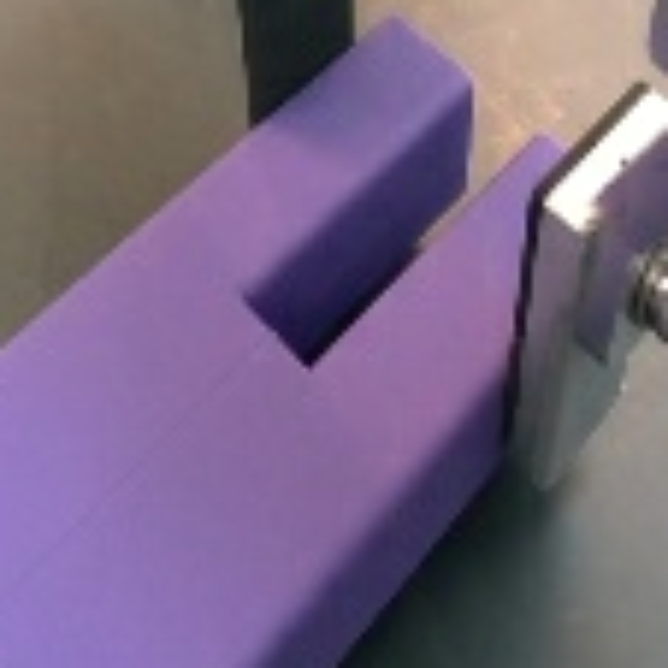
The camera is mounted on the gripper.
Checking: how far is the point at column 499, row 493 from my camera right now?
It's about 0.146m away.
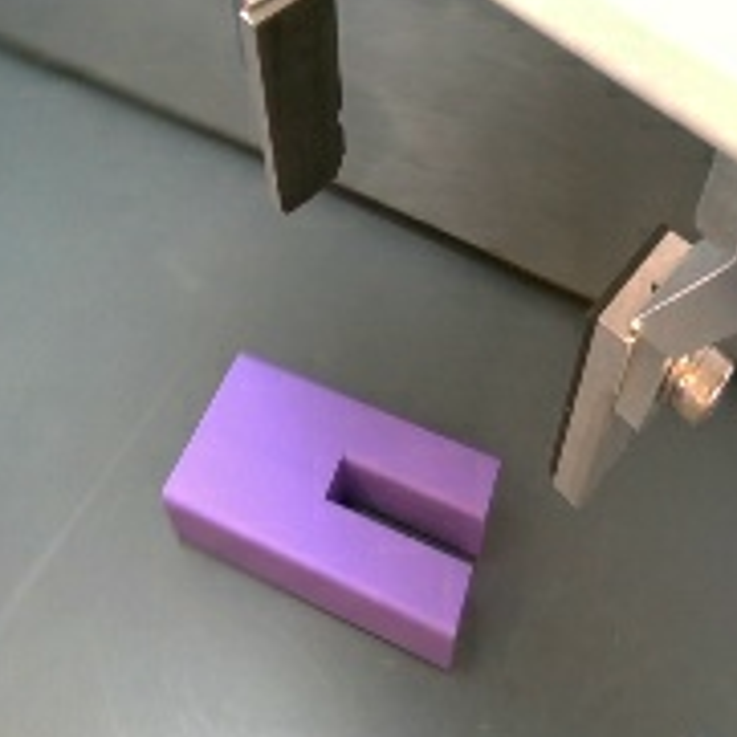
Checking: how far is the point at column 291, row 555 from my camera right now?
It's about 0.195m away.
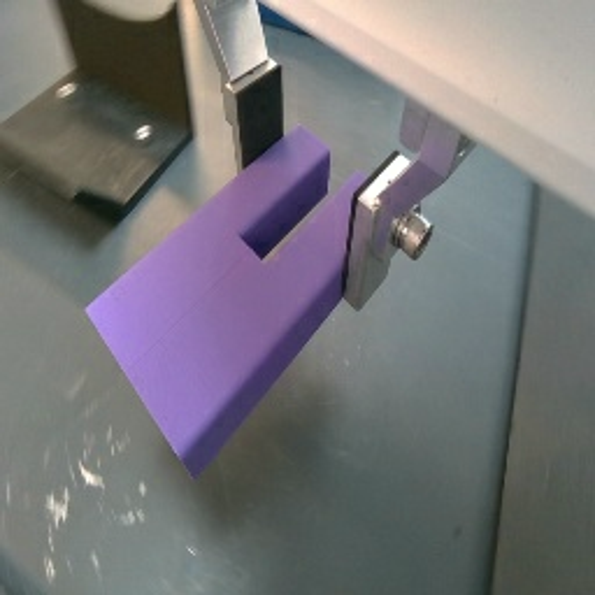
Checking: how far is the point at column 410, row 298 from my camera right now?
It's about 0.227m away.
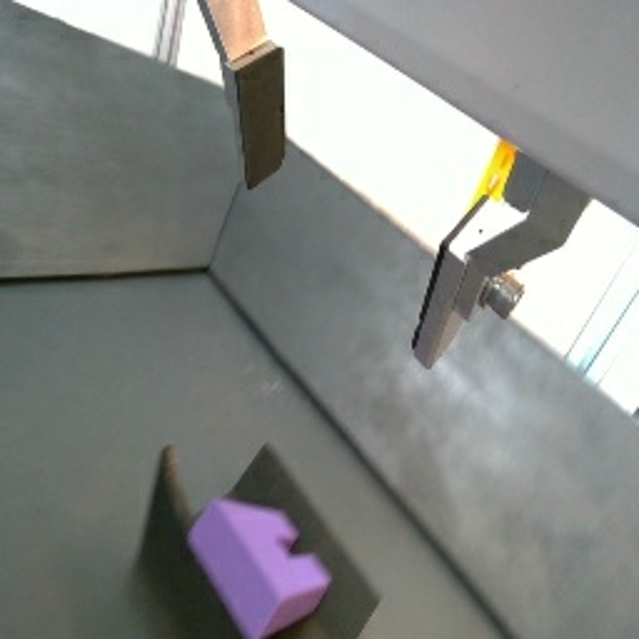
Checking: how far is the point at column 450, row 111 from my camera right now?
It's about 0.540m away.
